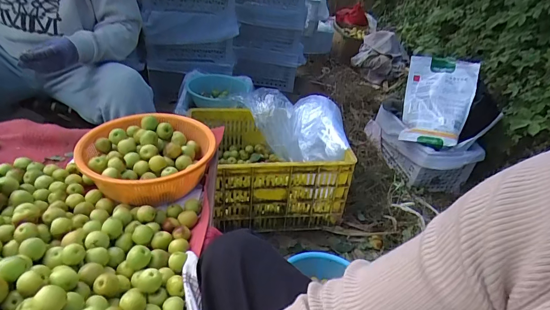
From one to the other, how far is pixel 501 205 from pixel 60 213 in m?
0.679

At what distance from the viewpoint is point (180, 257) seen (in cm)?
58.4

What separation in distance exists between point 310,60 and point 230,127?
3.744ft

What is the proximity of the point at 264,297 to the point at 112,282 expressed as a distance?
218mm

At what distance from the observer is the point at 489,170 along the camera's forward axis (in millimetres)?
1555

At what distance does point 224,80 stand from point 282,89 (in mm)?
628

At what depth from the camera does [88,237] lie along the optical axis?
22.45 inches

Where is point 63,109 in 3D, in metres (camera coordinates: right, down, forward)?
(-0.779, -0.166, 1.316)

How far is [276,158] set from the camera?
1.368 meters

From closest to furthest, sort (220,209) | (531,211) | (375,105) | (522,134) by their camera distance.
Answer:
(531,211) < (220,209) < (522,134) < (375,105)

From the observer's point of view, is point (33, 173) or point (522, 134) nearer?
point (33, 173)

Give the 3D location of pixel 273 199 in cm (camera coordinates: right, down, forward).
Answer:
(-0.4, 14.2, 113.7)

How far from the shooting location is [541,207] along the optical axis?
190 mm

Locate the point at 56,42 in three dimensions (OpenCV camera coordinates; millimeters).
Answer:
(-613, -316, 1004)

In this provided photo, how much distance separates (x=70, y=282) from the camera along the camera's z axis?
0.482 m

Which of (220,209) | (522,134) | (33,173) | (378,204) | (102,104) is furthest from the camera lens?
(522,134)

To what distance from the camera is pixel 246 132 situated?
139.2 cm

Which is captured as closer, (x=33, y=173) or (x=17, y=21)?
(x=33, y=173)

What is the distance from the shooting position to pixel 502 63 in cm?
166.4

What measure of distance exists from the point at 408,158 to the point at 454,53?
80.2 centimetres

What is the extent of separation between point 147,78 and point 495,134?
186.8cm

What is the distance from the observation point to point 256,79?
2181 millimetres

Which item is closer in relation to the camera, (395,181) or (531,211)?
(531,211)
